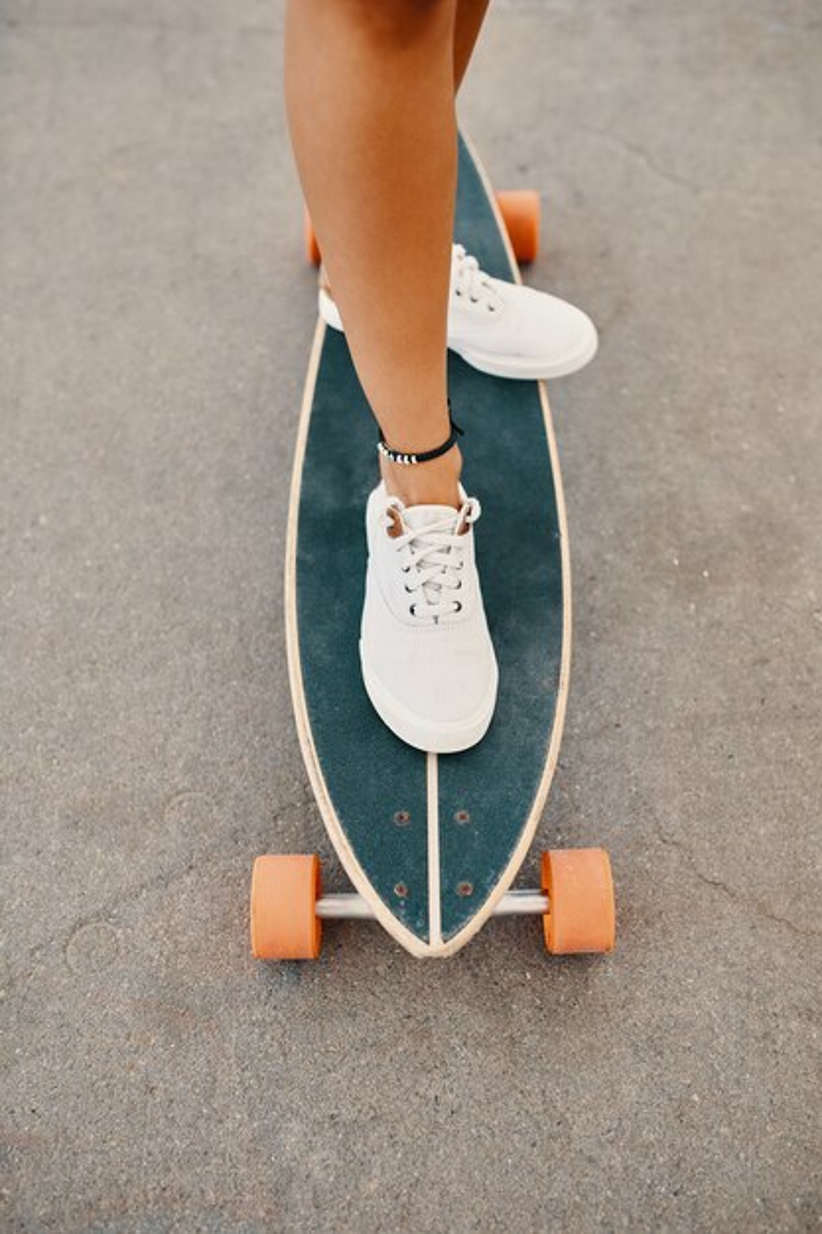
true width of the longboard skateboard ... 198 millimetres
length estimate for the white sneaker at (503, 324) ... 240 millimetres
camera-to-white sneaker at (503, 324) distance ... 1189 millimetres
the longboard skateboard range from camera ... 1006 millimetres
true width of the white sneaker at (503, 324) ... 79 millimetres
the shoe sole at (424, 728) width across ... 85 millimetres
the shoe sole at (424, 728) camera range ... 988 millimetres
